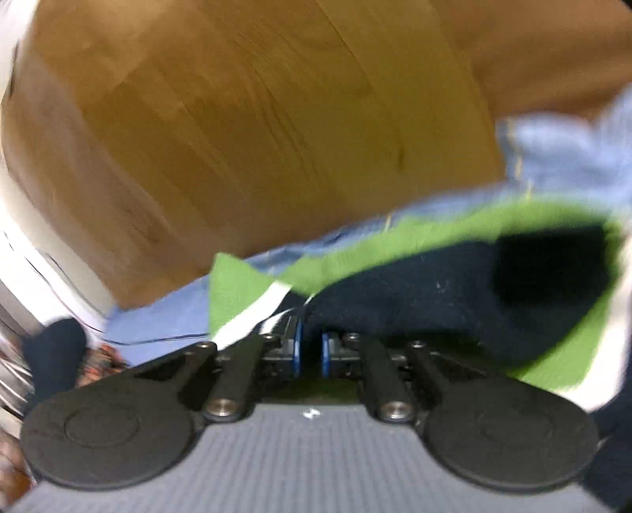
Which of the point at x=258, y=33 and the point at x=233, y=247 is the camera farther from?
the point at x=233, y=247
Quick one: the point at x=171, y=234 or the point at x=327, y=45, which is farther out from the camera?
the point at x=171, y=234
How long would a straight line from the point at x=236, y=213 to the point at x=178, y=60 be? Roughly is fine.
~0.21 m
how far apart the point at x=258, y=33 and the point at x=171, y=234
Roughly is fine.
~0.33 m
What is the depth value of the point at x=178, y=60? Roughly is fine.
~0.25 m
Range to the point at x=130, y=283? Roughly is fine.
~0.57 m
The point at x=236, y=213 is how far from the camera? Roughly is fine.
~0.39 m
